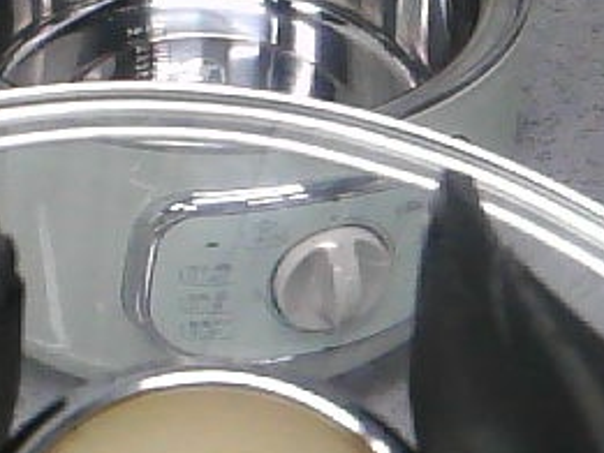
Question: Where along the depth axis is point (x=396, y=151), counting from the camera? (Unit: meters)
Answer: 0.201 meters

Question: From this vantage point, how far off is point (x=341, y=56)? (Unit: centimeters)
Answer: 50.8 centimeters

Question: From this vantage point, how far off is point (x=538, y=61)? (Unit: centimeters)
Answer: 59.8 centimeters

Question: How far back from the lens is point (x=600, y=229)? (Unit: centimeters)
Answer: 18.9 centimeters

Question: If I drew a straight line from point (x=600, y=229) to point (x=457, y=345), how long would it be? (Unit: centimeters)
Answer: 8.2 centimeters

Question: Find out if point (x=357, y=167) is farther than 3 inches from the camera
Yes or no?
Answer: yes

